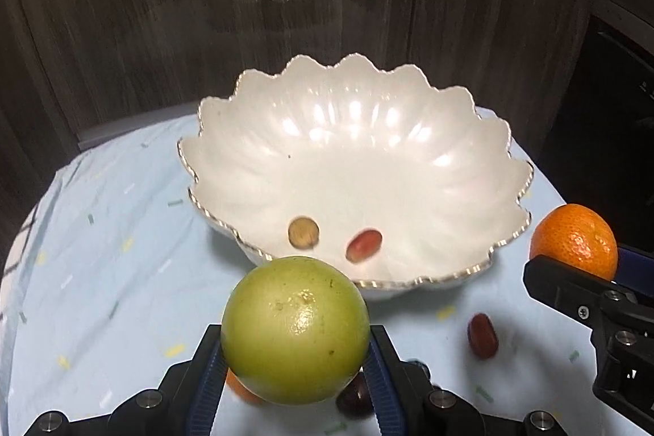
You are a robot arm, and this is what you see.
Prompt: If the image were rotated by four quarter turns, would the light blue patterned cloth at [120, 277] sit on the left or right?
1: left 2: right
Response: 1

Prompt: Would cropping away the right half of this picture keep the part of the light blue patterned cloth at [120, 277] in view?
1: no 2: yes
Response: 2

